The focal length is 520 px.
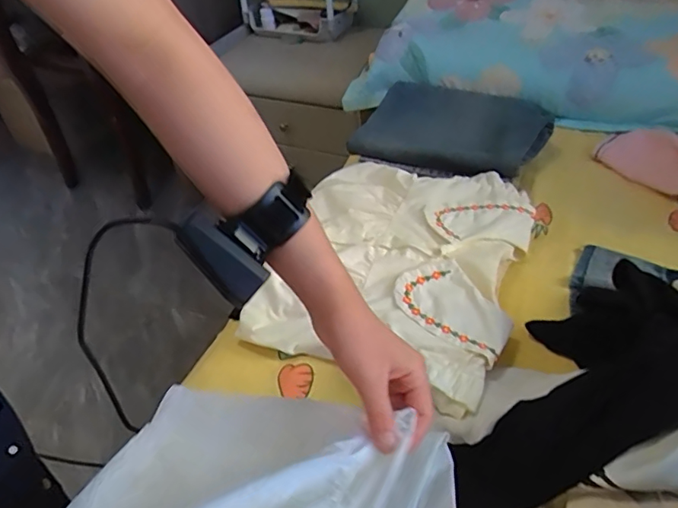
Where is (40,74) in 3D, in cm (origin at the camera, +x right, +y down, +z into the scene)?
(-83.5, -50.5, 149.8)

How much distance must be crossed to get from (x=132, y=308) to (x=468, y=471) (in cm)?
105.7

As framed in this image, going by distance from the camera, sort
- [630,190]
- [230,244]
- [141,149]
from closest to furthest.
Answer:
[230,244] → [630,190] → [141,149]

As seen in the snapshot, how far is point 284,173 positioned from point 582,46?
0.741 m

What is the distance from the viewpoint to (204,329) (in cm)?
125.4

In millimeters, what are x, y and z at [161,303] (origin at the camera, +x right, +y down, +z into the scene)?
(-436, 121, 1304)

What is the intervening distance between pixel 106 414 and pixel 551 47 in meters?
1.098

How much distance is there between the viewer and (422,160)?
0.764 meters

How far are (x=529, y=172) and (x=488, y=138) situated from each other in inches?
3.38

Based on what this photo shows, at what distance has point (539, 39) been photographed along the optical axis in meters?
0.897

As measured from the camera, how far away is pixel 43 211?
1.726m

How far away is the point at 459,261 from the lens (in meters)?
0.596

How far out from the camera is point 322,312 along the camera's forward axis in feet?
1.284

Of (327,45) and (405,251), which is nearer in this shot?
(405,251)

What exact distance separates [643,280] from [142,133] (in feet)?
4.342

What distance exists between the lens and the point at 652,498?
0.387 meters

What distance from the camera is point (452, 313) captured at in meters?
0.545

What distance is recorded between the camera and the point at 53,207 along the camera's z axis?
1.728 metres

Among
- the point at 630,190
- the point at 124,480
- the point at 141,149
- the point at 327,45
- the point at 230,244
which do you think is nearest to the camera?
the point at 230,244

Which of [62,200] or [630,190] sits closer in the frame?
[630,190]

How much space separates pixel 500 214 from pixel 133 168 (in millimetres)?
1213

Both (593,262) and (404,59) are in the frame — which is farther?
(404,59)

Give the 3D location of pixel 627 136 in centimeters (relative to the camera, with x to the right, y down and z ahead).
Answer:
(47.1, -19.2, 82.8)
